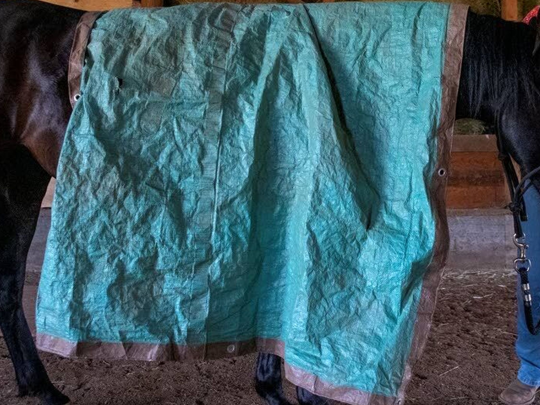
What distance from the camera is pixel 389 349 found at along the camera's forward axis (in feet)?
5.51

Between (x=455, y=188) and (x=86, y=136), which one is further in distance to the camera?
(x=455, y=188)

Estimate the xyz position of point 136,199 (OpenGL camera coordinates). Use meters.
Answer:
(-0.41, 0.01, -1.83)

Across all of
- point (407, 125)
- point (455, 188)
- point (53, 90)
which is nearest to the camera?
point (407, 125)

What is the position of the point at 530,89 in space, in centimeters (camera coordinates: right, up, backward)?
(80, 35, -176)

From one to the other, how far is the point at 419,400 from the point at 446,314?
1212mm

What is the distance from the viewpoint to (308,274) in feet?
5.57

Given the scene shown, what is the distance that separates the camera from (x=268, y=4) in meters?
1.89

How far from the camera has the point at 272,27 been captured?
1833 mm

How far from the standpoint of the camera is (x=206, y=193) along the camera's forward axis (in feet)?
5.88

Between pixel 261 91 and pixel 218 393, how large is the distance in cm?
136

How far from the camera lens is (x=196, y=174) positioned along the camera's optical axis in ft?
5.92

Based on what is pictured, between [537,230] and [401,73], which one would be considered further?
[537,230]

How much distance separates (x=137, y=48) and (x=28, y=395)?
4.95 feet

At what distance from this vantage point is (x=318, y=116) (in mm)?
1703

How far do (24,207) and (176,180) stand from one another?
97cm

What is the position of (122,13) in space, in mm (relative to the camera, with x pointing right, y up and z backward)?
(-506, 650, -2001)

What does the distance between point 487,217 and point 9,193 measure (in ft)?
11.4

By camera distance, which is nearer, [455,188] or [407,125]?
[407,125]

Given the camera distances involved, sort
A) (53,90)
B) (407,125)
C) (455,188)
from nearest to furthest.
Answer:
1. (407,125)
2. (53,90)
3. (455,188)

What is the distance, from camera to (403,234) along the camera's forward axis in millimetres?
1699

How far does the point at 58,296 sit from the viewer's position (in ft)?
6.03

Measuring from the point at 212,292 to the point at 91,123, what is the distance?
0.65m
